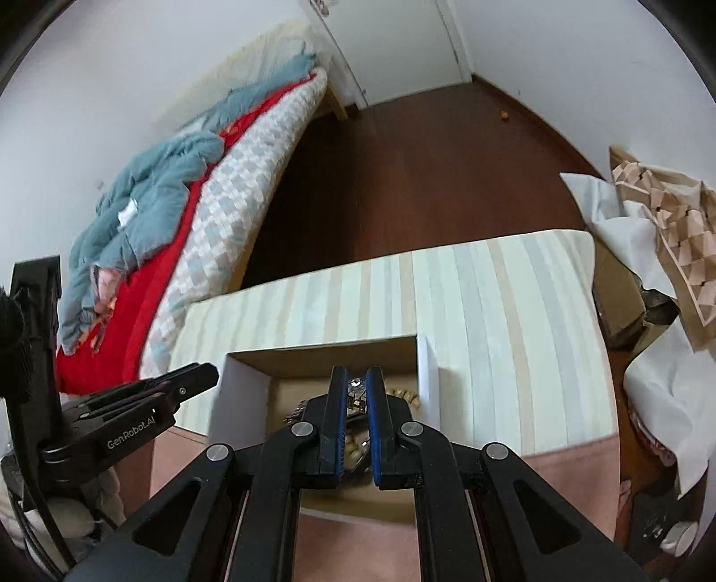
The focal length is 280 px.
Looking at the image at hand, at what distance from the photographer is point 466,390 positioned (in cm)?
20.5

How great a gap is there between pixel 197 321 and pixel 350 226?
0.780 meters

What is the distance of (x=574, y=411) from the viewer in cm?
15.5

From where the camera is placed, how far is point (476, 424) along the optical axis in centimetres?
18.8

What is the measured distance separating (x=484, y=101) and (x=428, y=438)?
1921 mm

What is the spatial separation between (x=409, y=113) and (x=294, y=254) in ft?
4.030

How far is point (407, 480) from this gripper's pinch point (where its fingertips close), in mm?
69

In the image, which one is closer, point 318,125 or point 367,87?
point 367,87

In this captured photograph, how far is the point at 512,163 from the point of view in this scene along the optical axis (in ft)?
2.958

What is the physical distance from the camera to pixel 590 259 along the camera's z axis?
0.241m

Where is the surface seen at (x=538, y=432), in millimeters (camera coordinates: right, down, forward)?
(141, 99, 162)

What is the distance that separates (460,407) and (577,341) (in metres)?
0.119

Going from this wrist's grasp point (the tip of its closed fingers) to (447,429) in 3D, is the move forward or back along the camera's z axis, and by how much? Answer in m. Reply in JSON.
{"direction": "forward", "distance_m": 0.066}

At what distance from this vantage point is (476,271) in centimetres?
25.3

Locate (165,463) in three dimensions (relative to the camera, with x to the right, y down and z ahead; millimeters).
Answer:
(-282, 235, 284)

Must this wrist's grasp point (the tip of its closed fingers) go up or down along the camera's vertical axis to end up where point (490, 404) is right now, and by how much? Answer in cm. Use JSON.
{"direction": "down", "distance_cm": 4.3}

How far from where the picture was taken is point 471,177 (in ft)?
3.103

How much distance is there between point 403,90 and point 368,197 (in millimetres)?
1314

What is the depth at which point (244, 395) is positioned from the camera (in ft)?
0.786

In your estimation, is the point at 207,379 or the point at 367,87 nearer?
the point at 207,379

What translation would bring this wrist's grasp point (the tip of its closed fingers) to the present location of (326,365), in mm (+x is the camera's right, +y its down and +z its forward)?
(-26, 15, 99)

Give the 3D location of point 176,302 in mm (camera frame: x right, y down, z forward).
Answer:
(-319, -3, 418)

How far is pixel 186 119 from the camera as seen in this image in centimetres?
156.6

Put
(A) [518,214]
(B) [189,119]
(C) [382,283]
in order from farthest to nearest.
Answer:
(B) [189,119], (A) [518,214], (C) [382,283]

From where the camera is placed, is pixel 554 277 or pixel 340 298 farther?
pixel 340 298

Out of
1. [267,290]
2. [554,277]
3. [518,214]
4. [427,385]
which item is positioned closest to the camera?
[427,385]

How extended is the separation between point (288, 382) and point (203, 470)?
0.225 metres
